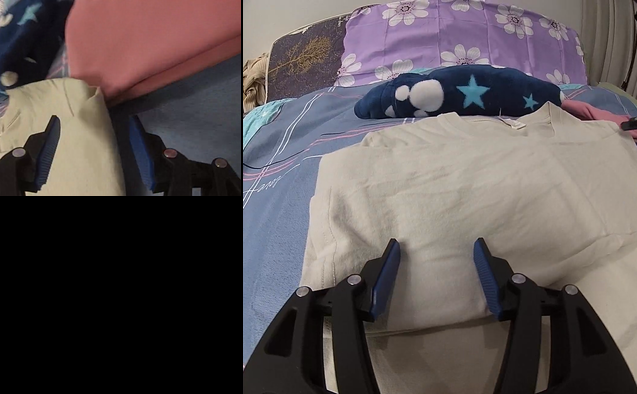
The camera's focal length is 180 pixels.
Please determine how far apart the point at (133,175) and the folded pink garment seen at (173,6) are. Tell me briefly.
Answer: Roughly 13.7cm.
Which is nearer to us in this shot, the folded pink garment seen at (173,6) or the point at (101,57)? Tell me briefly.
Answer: The folded pink garment seen at (173,6), by the look of it.
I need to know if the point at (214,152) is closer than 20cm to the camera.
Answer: Yes
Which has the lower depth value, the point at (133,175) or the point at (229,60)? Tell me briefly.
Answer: The point at (229,60) is closer.
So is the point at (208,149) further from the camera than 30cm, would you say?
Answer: No
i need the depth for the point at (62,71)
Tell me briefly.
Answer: The depth is 21.6cm.
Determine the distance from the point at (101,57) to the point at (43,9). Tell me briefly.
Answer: Approximately 16.5cm.
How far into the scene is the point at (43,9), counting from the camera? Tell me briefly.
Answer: That's 22.7cm.
